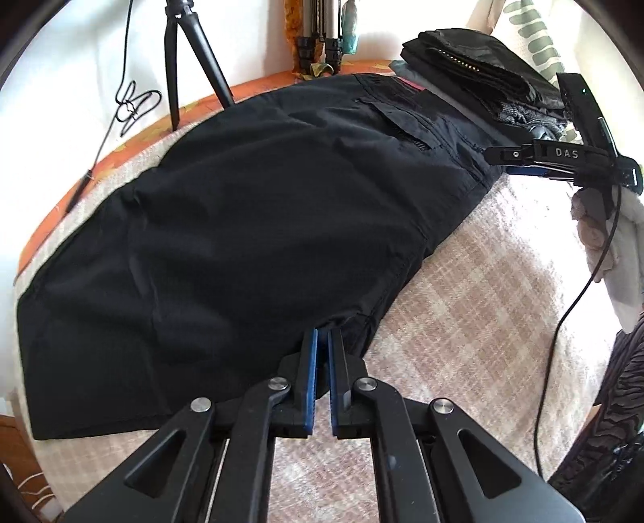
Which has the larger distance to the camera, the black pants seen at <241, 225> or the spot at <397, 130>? The spot at <397, 130> is the farther one.
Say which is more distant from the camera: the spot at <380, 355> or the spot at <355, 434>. The spot at <380, 355> is the farther one.
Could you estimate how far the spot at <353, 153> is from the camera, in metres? I'd estimate 0.186 metres.
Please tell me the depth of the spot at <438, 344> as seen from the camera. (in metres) About 0.149 metres.
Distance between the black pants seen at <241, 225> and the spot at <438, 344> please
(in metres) About 0.160 metres apart.
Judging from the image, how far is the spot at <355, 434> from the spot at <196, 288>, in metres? It comes to 0.133 metres.
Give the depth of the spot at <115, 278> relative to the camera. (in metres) Approximately 0.148 metres.
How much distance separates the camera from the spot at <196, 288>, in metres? Estimated at 0.149 metres.
